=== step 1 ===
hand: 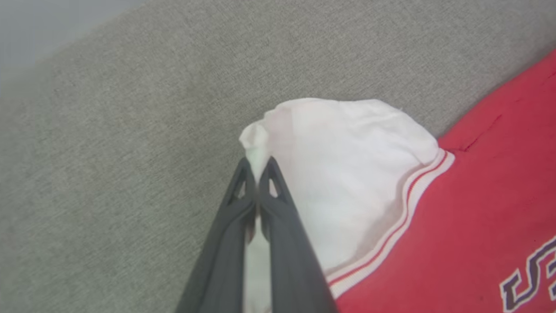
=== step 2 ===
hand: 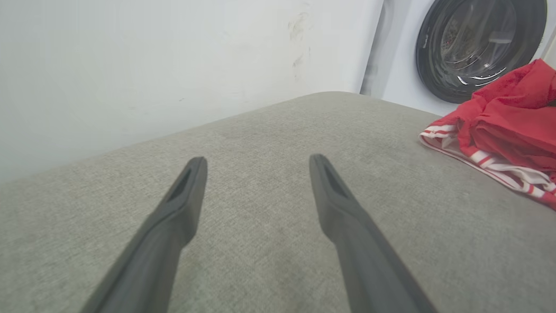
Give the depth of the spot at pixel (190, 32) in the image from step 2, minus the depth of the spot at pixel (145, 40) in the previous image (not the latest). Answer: 26.6 cm
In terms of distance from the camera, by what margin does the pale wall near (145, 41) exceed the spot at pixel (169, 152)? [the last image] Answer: 12.5 cm
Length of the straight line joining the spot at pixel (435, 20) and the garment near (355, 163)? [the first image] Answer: 13.9 cm
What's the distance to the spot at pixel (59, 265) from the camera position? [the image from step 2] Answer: 14.4 cm
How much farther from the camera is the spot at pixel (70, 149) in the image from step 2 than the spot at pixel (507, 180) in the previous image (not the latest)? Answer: 19.2 cm
